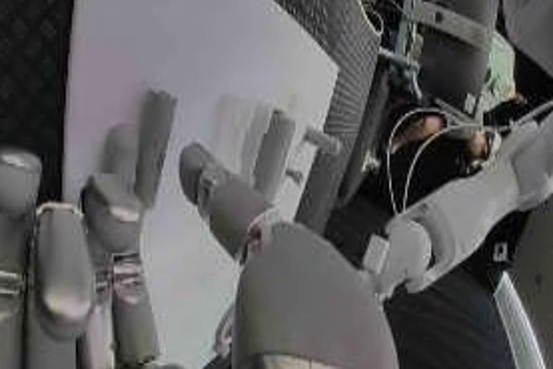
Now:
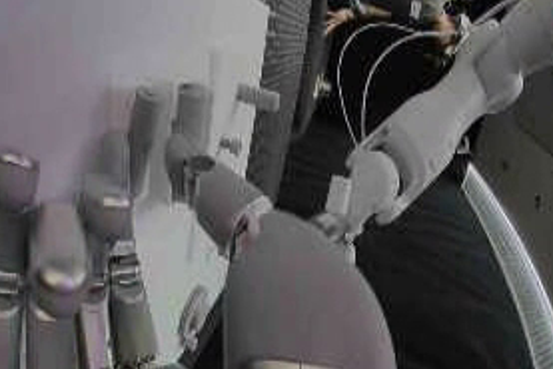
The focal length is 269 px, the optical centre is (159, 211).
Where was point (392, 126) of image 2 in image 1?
[431, 204]
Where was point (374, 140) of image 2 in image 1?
[412, 214]
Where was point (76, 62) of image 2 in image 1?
[216, 67]
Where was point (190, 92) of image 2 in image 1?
[281, 116]
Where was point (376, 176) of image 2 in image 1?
[411, 245]
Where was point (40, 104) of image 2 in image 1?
[192, 84]
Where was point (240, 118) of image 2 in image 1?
[303, 157]
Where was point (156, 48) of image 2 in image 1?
[260, 78]
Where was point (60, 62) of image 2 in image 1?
[208, 62]
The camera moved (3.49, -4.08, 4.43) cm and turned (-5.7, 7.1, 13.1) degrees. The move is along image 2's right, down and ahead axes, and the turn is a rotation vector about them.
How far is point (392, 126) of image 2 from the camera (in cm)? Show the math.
In image 1: (431, 204)
Lens distortion: too large to triangulate
Depth ≈ 32.2 cm
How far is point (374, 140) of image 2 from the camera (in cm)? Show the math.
In image 1: (412, 214)
Lens distortion: too large to triangulate
Depth ≈ 34.8 cm
